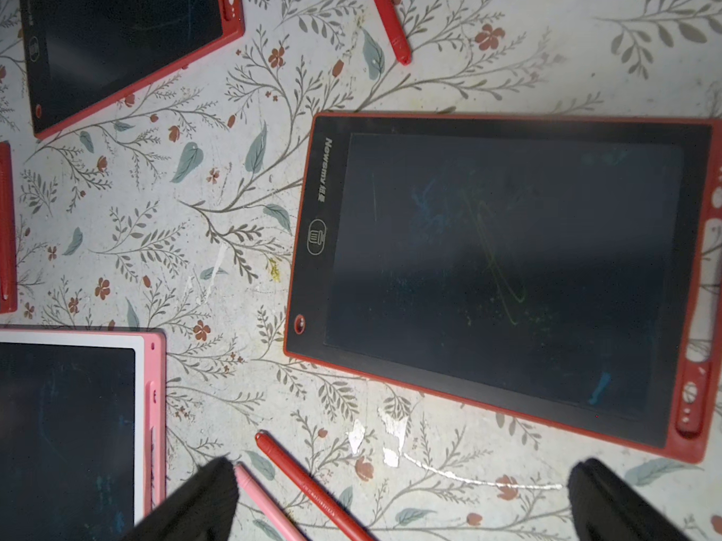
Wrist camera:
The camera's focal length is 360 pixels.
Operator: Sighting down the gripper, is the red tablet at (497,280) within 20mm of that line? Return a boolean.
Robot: False
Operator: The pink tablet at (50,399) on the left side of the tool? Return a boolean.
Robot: True
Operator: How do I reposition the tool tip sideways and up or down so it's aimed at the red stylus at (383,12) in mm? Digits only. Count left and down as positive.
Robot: [17, -123]
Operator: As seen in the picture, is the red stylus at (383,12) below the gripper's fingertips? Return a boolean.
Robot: False
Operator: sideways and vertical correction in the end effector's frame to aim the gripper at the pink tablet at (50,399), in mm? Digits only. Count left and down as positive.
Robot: [291, 125]
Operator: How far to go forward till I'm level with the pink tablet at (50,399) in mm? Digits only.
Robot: 152
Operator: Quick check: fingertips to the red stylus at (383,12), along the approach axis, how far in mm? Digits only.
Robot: 191
